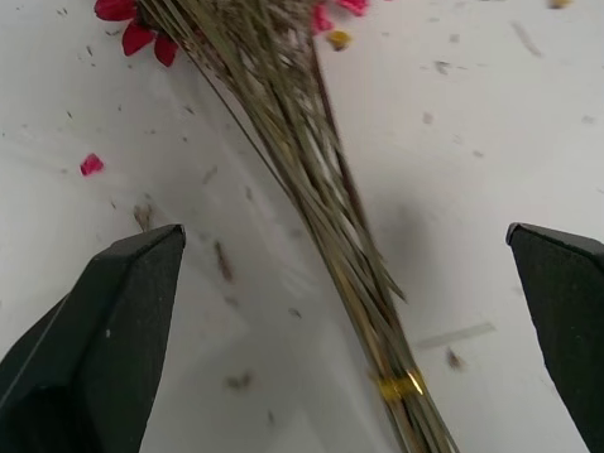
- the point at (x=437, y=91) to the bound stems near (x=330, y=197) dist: 56 millimetres
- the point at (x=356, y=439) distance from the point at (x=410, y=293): 43 millimetres
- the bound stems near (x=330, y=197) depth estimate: 132 millimetres
